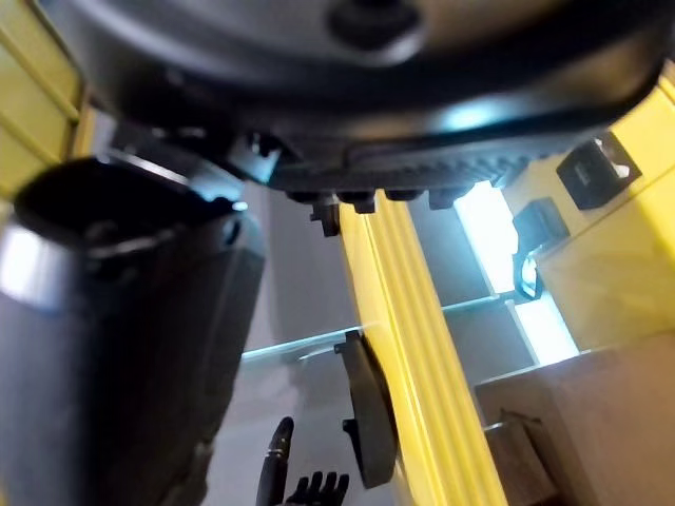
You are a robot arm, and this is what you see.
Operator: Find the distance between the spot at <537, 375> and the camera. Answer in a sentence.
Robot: The spot at <537, 375> is at a depth of 46.5 centimetres.
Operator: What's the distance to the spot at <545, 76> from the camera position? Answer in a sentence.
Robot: By my estimate, the spot at <545, 76> is 4.4 centimetres from the camera.
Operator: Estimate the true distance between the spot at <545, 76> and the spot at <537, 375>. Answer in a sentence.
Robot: The distance of the spot at <545, 76> from the spot at <537, 375> is about 52.8 centimetres.
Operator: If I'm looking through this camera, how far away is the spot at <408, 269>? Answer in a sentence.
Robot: The spot at <408, 269> lies at roughly 29.9 centimetres from the camera.
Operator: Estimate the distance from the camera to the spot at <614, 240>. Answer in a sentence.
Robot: The spot at <614, 240> sits 60.3 centimetres from the camera.
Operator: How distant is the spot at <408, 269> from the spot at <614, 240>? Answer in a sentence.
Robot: A straight line from the spot at <614, 240> to the spot at <408, 269> would be 54.6 centimetres long.
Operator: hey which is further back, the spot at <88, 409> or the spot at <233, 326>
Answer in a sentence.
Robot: Depth comparison of the spot at <88, 409> and the spot at <233, 326>: the farther is the spot at <233, 326>.
